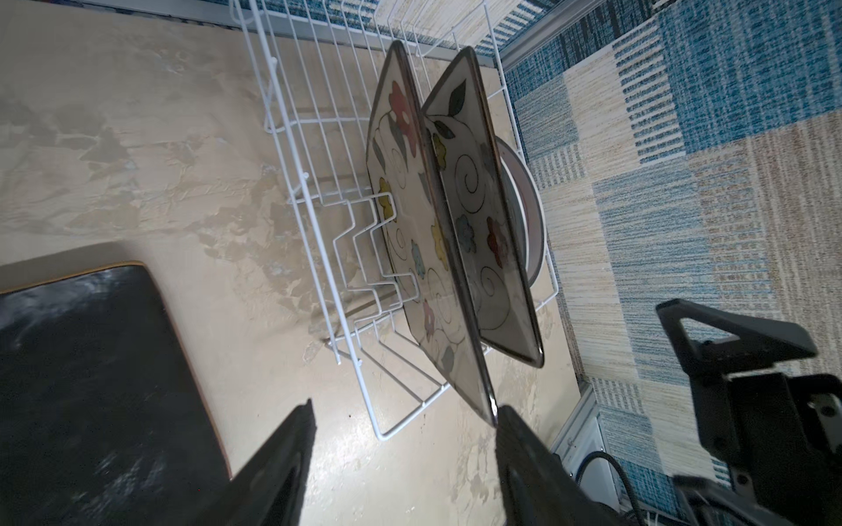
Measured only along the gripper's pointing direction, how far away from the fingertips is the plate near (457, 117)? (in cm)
19.0 centimetres
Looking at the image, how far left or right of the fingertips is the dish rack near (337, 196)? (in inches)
left 3.3 inches
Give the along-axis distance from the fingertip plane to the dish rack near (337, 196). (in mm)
291 millimetres
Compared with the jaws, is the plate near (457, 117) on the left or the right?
right
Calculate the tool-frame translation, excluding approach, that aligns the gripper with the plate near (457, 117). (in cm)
right 3.9 centimetres, then up 7.4 centimetres
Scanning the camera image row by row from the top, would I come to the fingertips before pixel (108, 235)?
no
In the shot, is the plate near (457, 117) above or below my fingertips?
above
